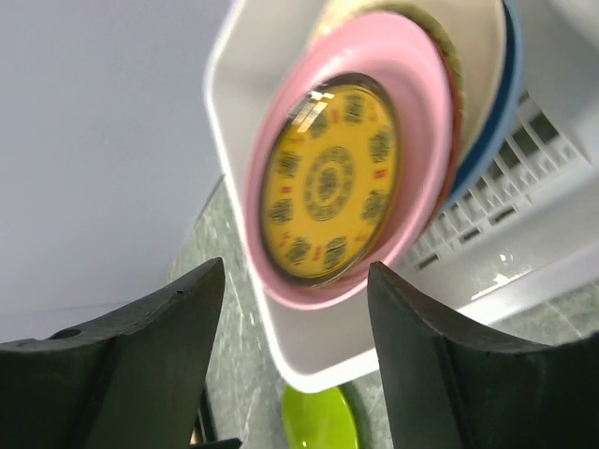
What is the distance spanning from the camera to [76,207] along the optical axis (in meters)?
0.690

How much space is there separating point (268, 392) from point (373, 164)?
0.488m

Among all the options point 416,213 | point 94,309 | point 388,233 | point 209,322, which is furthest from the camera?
point 94,309

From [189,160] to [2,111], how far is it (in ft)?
0.922

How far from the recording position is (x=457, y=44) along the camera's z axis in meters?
0.215

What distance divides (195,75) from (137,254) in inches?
20.48

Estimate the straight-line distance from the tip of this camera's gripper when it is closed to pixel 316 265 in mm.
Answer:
105

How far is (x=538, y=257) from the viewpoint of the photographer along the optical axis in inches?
11.28

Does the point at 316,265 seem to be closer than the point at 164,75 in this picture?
Yes

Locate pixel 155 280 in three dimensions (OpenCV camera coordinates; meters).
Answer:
(-0.430, 0.164, 1.043)

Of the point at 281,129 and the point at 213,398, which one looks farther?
the point at 213,398

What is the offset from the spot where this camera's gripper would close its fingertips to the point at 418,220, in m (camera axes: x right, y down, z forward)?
(0.062, -0.020, 0.035)

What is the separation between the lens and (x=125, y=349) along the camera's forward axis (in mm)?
71

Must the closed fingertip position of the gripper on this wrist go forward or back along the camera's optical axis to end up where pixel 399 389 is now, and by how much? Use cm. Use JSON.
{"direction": "back", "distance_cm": 5.4}

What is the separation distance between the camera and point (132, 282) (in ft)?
3.278

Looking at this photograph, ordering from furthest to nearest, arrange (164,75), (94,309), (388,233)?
(94,309)
(164,75)
(388,233)

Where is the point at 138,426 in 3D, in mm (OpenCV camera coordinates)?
(-36, 43, 77)

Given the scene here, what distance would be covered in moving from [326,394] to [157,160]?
0.490 metres

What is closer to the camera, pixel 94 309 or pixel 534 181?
pixel 534 181

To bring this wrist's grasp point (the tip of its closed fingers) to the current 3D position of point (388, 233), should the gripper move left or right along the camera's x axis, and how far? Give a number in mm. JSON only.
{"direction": "right", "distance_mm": 52}

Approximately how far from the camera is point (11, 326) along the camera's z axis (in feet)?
2.934

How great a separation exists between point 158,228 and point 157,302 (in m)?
0.803

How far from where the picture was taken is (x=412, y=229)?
0.616 feet

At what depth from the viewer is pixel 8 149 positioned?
0.541 meters

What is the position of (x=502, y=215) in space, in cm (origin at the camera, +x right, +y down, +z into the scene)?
(15.5, -0.6, 29.0)

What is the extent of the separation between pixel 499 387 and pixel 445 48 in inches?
8.20

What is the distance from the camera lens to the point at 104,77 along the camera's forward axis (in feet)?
1.659
